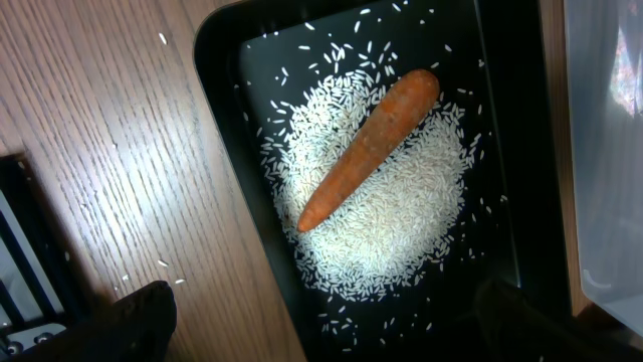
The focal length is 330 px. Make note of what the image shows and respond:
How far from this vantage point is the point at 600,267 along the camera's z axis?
0.26 metres

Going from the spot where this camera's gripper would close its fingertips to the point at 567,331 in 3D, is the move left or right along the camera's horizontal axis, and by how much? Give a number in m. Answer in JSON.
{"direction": "right", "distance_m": 0.049}

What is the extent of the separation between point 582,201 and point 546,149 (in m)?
0.09

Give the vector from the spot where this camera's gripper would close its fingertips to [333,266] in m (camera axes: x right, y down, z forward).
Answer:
(0.008, 0.030, 0.148)

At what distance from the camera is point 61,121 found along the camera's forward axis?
0.667ft

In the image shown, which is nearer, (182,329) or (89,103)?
(89,103)

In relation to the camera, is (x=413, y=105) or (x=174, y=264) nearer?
(x=413, y=105)

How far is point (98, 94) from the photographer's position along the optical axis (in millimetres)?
202

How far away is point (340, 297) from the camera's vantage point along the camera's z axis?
251 millimetres

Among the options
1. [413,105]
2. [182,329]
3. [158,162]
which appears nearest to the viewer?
[413,105]

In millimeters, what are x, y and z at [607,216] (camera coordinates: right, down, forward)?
(207, 26, 236)

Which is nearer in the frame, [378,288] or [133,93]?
[133,93]

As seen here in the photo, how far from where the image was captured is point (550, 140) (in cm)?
20.0

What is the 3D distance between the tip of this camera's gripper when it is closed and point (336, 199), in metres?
0.12

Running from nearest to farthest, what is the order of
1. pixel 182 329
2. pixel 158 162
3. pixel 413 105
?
pixel 413 105
pixel 158 162
pixel 182 329

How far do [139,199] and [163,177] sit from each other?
2.3 centimetres

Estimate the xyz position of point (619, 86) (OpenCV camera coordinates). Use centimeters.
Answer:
(18.7, -6.0, 20.4)

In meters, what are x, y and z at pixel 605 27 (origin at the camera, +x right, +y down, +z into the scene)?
(0.176, -0.096, 0.203)

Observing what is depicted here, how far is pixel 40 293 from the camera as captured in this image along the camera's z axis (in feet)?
0.71

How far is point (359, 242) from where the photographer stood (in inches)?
9.46

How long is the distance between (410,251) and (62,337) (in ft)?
0.72

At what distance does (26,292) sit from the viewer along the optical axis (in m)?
0.21

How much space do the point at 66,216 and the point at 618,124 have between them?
0.37 m

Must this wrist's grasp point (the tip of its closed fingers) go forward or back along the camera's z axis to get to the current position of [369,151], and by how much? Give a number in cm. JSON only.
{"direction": "forward", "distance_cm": 10.6}

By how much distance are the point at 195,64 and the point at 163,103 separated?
5.8cm

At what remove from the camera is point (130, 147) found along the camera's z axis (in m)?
0.21

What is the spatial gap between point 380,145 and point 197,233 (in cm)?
14.1
